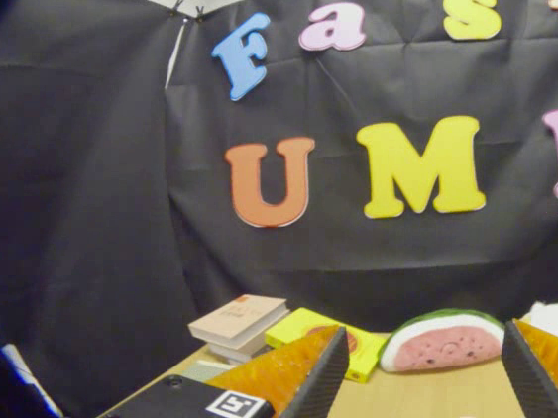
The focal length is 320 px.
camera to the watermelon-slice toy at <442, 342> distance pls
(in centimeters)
Maybe 54.2 cm.
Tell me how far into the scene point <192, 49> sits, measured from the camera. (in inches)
I'd say 51.6 in.
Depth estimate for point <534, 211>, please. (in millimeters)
Roughly 658 mm from the viewpoint.
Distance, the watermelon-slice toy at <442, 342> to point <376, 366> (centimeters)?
About 18.8 cm, straight-line.
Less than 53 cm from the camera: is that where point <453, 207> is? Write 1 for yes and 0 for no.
0
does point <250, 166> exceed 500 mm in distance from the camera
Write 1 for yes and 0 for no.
1
